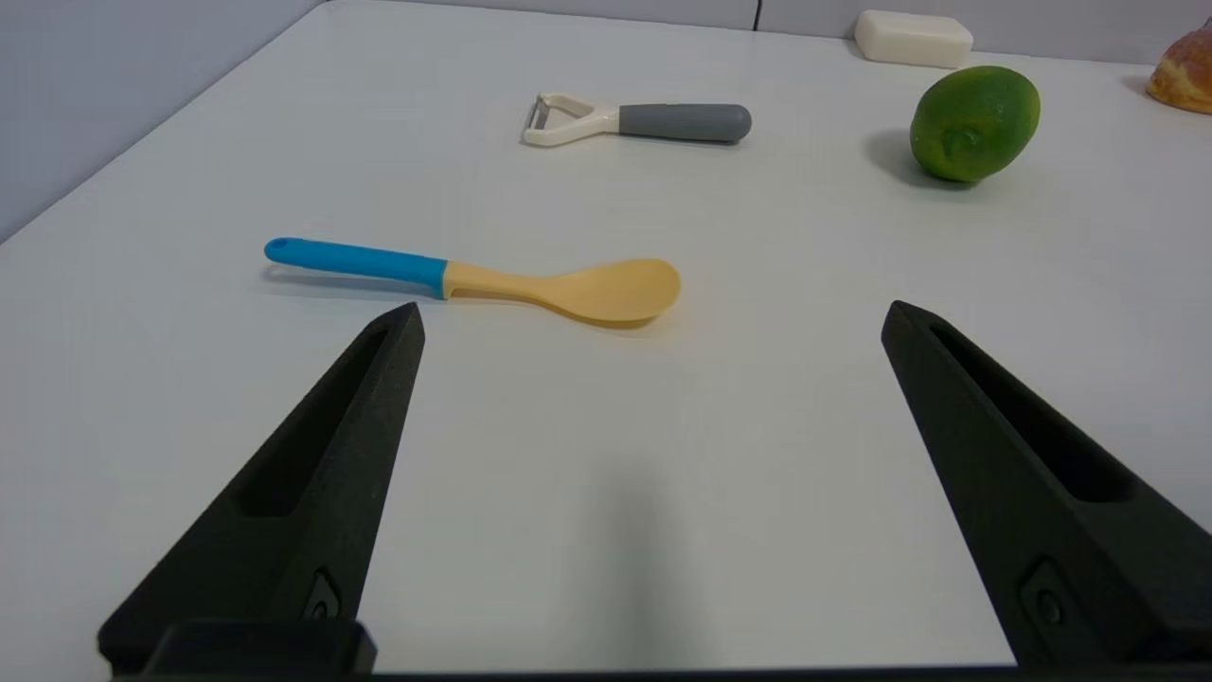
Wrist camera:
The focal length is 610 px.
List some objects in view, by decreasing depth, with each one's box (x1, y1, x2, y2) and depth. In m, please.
- white soap bar: [855, 10, 973, 68], 0.520 m
- gray and white peeler: [523, 93, 752, 147], 0.381 m
- blue and yellow spoon: [264, 238, 681, 325], 0.271 m

